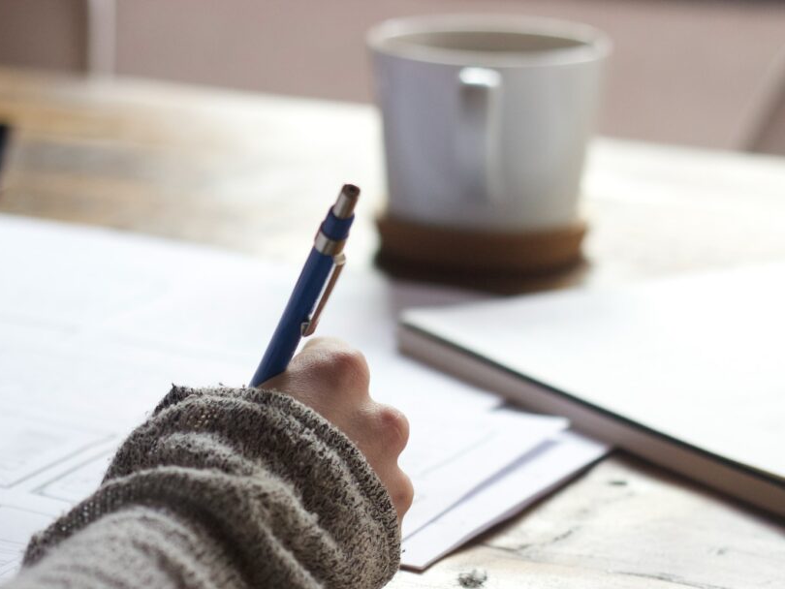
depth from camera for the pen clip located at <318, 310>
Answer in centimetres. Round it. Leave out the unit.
50
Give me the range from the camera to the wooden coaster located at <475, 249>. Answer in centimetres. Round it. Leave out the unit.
73
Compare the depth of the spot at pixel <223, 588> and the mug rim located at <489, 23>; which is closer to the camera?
spot at pixel <223, 588>
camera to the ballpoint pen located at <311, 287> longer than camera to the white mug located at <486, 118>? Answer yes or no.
no
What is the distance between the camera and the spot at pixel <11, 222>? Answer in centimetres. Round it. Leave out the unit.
79
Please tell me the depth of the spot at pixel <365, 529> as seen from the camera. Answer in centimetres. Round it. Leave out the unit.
47
